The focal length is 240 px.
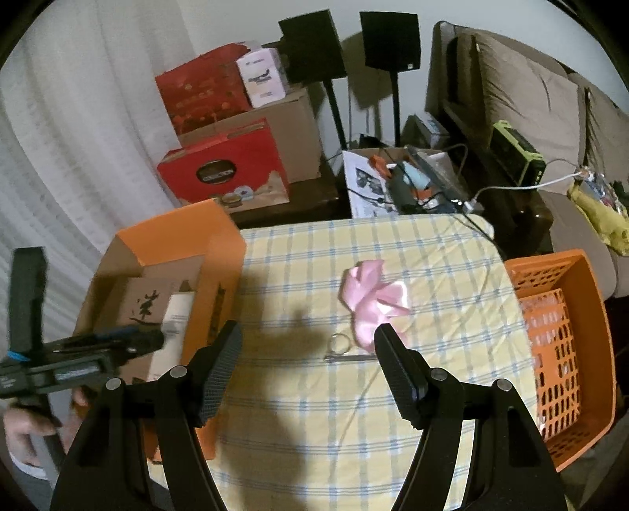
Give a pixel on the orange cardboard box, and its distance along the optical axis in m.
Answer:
[220, 235], 0.263 m

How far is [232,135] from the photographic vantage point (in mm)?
503

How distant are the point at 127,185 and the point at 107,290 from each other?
0.242 meters

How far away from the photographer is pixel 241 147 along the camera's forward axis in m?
0.515

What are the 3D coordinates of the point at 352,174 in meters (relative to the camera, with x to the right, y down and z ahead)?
(0.115, -0.225, 0.594)

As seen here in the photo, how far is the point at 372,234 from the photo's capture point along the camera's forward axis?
314mm

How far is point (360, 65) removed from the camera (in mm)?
681

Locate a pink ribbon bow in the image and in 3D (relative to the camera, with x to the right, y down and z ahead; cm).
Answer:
[374, 302], at (6.7, 4.3, 23.7)

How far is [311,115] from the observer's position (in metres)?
0.640

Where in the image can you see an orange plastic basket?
[566, 353]

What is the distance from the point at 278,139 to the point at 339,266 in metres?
0.452

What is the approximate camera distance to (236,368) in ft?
0.800

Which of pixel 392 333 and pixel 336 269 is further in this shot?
pixel 336 269

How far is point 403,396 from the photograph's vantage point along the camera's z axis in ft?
0.243

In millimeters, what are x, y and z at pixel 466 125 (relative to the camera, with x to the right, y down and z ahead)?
(461, -395, 512)

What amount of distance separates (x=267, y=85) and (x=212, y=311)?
0.575 metres

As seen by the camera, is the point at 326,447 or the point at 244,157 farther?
the point at 244,157

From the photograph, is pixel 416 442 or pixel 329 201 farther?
pixel 329 201

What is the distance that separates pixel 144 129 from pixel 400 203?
70.4cm

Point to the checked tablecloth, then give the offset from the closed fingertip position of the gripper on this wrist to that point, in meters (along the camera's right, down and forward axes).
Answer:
(298, 412), offset (-0.011, 0.113, 0.075)

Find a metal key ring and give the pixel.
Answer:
(339,346)

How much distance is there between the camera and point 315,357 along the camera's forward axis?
23.7 cm
